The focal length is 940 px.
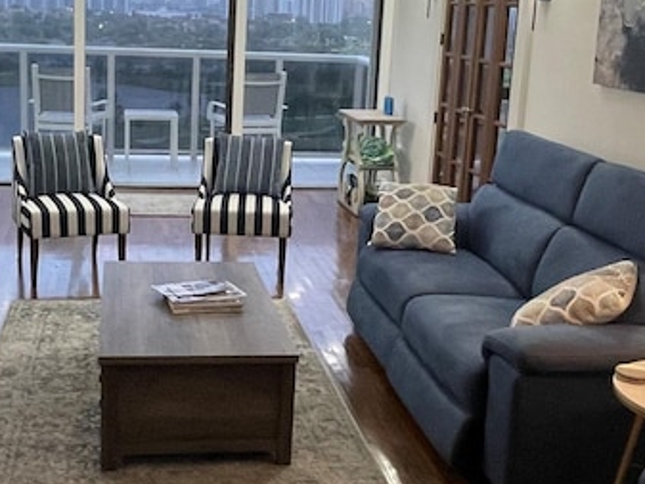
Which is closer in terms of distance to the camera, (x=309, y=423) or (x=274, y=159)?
(x=309, y=423)

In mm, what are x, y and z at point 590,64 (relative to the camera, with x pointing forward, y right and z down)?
(4303, 1214, -811)

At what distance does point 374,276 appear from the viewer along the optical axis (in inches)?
165

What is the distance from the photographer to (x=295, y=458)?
10.7 feet

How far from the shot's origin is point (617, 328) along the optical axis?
3044 millimetres

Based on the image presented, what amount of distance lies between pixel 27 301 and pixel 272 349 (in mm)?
1987

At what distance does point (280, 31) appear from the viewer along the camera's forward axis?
7626 mm

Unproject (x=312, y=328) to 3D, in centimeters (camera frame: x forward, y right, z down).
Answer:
(457, -5, 42)

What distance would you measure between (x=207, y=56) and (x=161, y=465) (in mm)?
4968

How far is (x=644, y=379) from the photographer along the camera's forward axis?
8.80 feet

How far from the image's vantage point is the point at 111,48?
7323mm

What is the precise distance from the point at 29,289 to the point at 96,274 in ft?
1.43

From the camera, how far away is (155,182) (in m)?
7.54

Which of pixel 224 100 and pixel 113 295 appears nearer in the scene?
pixel 113 295

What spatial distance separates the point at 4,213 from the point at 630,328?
4.58m

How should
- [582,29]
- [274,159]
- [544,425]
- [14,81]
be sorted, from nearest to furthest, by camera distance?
[544,425], [582,29], [274,159], [14,81]

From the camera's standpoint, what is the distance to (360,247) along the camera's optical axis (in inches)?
179

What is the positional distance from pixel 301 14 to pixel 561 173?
4080 millimetres

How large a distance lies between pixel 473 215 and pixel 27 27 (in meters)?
4.33

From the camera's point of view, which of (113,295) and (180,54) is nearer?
(113,295)

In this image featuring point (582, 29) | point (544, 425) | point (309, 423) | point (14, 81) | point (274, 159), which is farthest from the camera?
point (14, 81)

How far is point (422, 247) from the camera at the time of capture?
429 cm

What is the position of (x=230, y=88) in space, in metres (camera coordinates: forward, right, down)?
(7.49, -0.74, -1.24)
